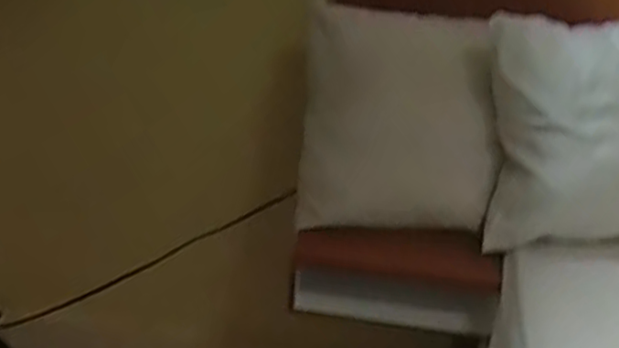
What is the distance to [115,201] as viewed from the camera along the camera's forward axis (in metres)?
1.364

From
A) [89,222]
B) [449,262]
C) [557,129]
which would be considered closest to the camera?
[557,129]

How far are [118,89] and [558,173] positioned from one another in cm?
65.6

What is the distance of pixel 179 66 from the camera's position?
1.193m

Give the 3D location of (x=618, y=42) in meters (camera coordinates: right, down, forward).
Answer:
(0.433, -0.184, 1.000)

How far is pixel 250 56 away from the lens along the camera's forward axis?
4.206ft

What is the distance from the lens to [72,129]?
3.790 ft

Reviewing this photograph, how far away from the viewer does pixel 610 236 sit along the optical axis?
3.298 ft

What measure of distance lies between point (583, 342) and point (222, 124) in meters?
0.825

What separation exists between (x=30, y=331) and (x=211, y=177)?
1.465ft

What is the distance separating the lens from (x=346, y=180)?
98.8 centimetres

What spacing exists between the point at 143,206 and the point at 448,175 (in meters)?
0.668

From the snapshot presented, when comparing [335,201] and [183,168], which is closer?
[335,201]

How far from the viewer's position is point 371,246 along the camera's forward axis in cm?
101.9

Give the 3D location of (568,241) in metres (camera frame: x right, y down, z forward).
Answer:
(0.355, 0.092, 0.986)

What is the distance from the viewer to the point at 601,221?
983mm

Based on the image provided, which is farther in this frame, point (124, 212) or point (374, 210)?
point (124, 212)

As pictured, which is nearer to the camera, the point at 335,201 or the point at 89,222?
the point at 335,201

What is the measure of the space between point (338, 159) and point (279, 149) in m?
0.626

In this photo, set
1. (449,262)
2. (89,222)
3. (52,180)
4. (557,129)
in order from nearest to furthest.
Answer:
(557,129) → (449,262) → (52,180) → (89,222)

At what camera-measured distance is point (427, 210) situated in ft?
3.430

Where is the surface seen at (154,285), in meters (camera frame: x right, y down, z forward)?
(-0.308, 0.220, 1.472)

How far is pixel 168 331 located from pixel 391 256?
68.1cm
